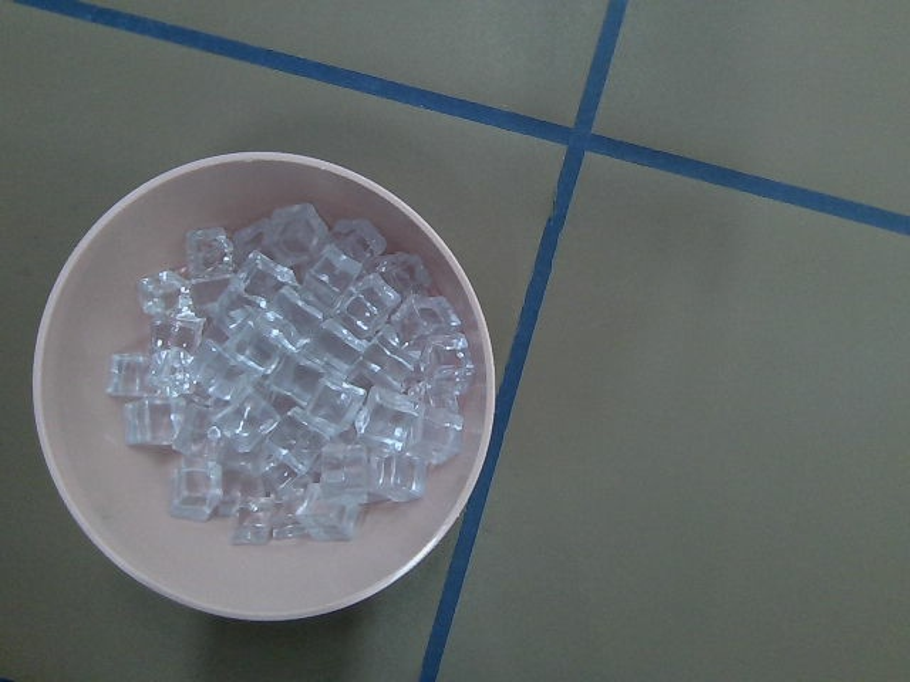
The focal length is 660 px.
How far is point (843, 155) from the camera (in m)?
0.361
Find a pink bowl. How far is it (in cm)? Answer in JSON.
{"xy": [111, 483], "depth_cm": 31.5}
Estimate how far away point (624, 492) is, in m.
0.372
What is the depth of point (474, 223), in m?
0.371
